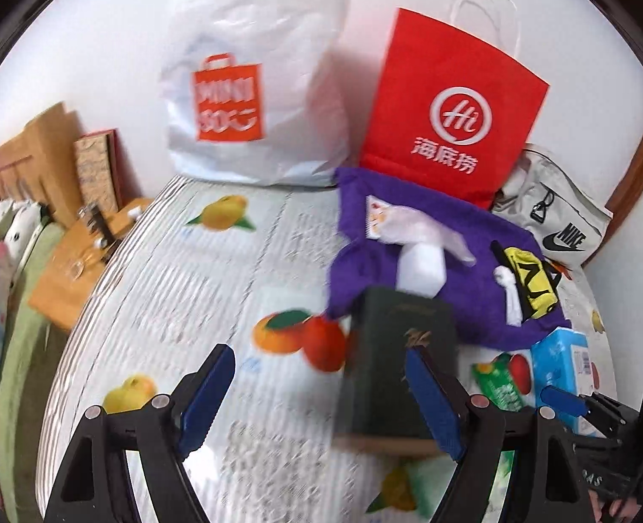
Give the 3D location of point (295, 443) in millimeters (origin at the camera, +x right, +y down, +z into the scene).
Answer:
(-20, 138, 163)

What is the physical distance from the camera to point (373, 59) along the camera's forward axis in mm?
308

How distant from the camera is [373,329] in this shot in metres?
0.170

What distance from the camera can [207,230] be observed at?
28.0cm

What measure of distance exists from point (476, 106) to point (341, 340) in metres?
0.329

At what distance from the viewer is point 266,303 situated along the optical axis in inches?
9.30

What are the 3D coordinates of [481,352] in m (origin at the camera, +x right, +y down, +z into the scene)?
(0.176, 0.097, 0.235)

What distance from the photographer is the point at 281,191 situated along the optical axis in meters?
0.341

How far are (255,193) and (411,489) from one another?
0.372 m

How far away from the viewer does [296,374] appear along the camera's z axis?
7.86 inches

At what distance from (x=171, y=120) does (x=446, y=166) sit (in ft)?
1.236

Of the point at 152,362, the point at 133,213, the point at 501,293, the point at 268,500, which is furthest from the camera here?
the point at 133,213

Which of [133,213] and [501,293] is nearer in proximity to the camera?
[501,293]

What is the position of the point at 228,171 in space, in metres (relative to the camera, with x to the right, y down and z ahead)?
(-0.120, -0.119, 0.313)

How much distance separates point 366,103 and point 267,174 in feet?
0.668

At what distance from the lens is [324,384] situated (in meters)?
0.197

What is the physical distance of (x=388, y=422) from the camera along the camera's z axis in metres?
0.130

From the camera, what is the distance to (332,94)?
0.260 m

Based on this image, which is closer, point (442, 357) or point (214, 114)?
point (442, 357)

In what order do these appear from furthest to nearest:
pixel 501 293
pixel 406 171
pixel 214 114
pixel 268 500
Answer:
pixel 406 171, pixel 501 293, pixel 214 114, pixel 268 500

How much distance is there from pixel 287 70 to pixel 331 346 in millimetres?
259

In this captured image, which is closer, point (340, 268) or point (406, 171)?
point (340, 268)

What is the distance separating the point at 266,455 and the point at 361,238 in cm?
20.1
